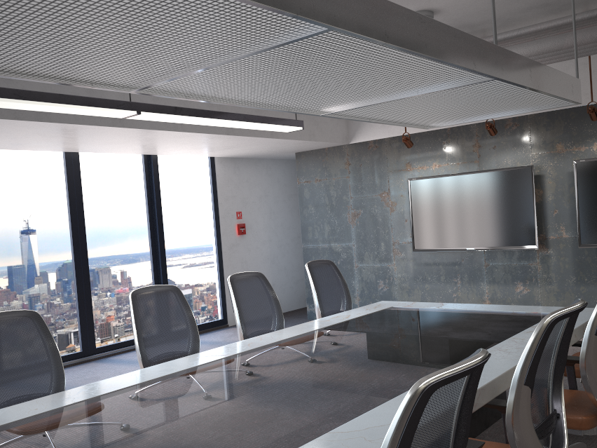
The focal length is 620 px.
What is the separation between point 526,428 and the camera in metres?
2.30

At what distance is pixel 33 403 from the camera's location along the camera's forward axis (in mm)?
3059

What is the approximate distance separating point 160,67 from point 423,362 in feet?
6.58

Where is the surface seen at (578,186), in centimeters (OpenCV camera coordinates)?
(303, -41, 672)

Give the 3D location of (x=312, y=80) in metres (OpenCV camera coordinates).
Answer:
(0.08, -0.79, 3.44)

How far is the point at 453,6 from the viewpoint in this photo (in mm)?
5632

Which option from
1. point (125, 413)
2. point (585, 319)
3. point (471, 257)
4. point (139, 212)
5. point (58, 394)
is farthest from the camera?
point (139, 212)

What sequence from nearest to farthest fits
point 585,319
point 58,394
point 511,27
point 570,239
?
point 58,394
point 585,319
point 511,27
point 570,239

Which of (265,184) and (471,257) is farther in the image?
(265,184)

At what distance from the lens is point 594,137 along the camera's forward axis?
6.71 meters

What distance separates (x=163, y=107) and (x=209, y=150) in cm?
329

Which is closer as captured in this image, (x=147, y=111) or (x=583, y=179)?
(x=147, y=111)

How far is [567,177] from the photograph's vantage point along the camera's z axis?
6915 millimetres

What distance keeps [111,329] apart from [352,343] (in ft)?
16.0

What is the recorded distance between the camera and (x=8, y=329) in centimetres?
341

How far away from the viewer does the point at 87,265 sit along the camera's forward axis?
772 cm

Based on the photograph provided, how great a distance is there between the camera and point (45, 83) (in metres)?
5.36

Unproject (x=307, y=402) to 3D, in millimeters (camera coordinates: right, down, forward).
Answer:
(42, 792, 2737)

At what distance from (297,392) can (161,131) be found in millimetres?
4091

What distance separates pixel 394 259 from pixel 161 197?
3.30m

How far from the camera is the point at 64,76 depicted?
9.66 ft

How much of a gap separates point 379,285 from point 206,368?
5.30 metres
